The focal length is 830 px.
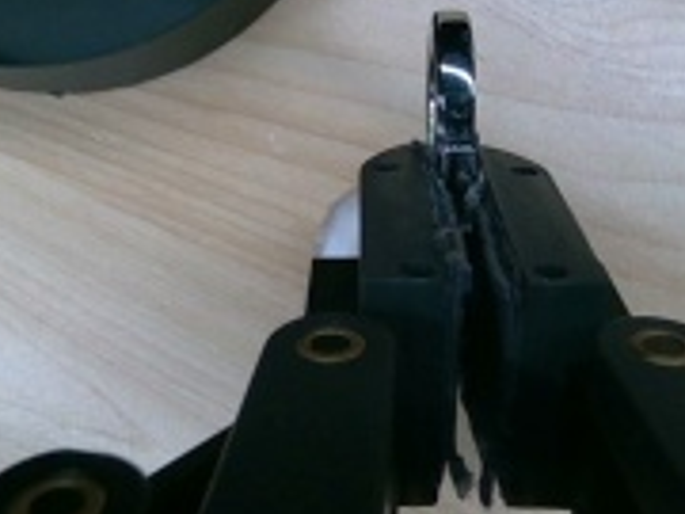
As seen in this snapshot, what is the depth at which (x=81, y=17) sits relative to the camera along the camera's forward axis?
0.21 meters

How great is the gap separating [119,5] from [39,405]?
0.340 feet

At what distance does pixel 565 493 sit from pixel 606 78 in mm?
150

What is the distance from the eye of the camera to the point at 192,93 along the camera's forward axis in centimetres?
21.3

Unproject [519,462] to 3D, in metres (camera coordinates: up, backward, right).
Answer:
(-0.020, -0.082, 0.017)

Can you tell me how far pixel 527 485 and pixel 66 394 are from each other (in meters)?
0.16

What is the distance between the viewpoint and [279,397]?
0.222 feet

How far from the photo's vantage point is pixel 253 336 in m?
0.21

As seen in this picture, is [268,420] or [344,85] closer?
[268,420]

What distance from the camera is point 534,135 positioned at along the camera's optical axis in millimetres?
209

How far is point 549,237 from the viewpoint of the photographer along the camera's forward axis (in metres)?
0.09

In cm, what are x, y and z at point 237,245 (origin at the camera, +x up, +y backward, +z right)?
(0.3, -21.2, -2.6)

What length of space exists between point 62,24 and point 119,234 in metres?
0.06

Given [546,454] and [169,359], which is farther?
[169,359]

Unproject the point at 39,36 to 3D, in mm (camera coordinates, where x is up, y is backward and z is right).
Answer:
(58, -215, -79)

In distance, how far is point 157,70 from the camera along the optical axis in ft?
0.68

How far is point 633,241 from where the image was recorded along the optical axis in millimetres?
207

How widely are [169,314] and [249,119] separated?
53 millimetres

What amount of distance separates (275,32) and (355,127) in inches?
1.28

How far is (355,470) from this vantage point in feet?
0.20

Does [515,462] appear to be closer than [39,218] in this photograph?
Yes
